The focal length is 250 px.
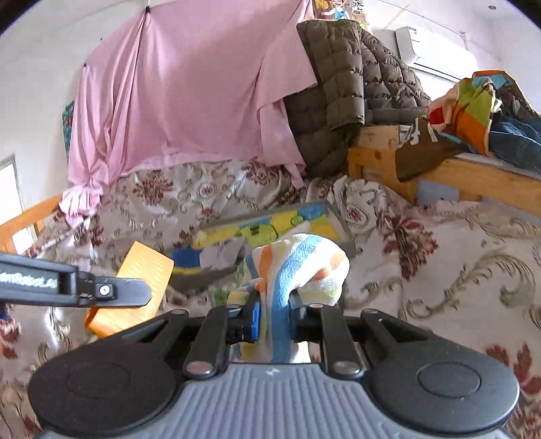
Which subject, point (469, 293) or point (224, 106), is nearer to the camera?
point (469, 293)

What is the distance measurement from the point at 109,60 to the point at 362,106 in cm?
124.9

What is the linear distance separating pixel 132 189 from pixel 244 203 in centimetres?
40.8

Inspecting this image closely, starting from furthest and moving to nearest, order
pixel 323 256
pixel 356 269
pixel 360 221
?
pixel 360 221, pixel 356 269, pixel 323 256

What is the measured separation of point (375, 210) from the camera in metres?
0.483

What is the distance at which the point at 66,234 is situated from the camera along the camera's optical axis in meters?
0.556

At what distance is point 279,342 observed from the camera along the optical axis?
4.29 inches

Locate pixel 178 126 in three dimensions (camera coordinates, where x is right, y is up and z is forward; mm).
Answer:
(-428, 488, 991)

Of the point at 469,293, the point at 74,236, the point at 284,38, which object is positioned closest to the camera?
the point at 469,293

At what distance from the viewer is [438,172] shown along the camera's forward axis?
1.399 feet

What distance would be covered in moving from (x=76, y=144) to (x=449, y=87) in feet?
7.983

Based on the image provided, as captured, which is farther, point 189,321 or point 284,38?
point 284,38

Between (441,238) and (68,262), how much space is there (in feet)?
2.386

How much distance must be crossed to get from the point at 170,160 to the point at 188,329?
884mm

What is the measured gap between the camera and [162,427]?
3.5cm

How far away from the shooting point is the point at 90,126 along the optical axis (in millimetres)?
921

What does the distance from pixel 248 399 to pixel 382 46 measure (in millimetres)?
1199

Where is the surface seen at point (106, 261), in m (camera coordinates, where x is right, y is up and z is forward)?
(-0.427, -0.068, 0.534)

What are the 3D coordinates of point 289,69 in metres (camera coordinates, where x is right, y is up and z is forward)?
(0.057, 0.605, 0.773)

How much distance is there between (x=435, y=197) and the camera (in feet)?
1.482

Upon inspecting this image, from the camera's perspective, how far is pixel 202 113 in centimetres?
101.0

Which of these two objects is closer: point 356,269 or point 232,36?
point 356,269

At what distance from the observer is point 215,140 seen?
3.442ft
